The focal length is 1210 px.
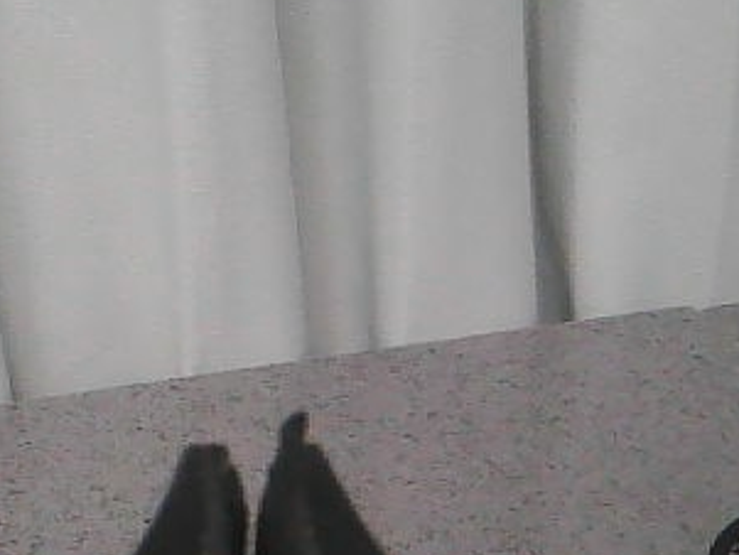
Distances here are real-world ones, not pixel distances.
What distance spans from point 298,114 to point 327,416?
0.153m

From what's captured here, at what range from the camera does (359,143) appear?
2.064 feet

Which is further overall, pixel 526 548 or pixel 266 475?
pixel 526 548

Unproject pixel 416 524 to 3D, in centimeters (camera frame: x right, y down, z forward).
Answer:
(1.9, 10.7, 54.1)

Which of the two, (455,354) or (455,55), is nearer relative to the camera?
(455,55)

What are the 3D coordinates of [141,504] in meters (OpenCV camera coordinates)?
(-0.103, 0.102, 0.547)

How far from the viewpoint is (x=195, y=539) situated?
9.2 centimetres

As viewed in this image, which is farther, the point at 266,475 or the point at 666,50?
the point at 666,50

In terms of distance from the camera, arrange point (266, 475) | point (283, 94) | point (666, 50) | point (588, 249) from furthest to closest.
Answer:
point (588, 249) > point (666, 50) > point (283, 94) > point (266, 475)

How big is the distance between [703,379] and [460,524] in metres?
0.177

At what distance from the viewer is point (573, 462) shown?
58.2 centimetres

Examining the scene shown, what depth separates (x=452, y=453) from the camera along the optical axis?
1.928 ft

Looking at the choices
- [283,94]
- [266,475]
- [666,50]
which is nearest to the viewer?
[266,475]

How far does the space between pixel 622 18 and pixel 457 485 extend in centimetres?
24.9

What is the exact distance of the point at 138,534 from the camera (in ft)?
1.741

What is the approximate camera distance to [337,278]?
2.173ft

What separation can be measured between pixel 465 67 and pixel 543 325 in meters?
0.173

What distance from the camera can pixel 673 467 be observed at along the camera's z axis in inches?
22.90

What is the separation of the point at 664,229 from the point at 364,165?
0.174 m

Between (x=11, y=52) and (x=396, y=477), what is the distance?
0.271 m

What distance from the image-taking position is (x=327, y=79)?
24.08 inches

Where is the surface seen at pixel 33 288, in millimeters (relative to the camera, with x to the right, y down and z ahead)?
(-175, 6, 619)

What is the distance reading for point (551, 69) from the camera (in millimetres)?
649
